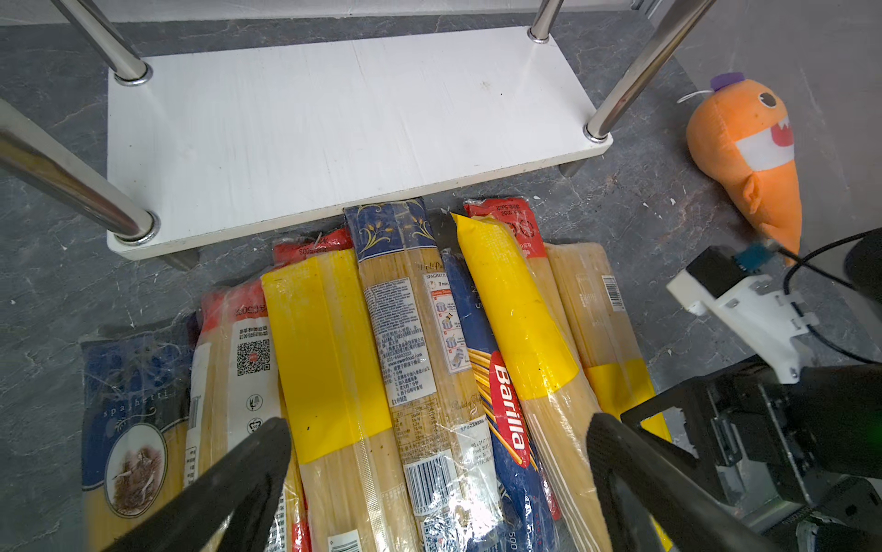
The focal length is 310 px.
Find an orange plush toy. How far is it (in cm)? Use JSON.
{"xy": [739, 133], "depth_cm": 38.8}
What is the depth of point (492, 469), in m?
0.221
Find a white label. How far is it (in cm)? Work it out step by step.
Location: (409, 378)
Opposite edges: (377, 347), (424, 336)
Size in the image = √((424 − 377)² + (347 − 336)²) = 48 px
Physical size ≈ 3.7 cm
Distance = focal length × physical size ÷ size in the image = 310 × 3.7 ÷ 48 = 23.9 cm
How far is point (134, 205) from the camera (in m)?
0.232
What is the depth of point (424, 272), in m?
0.271
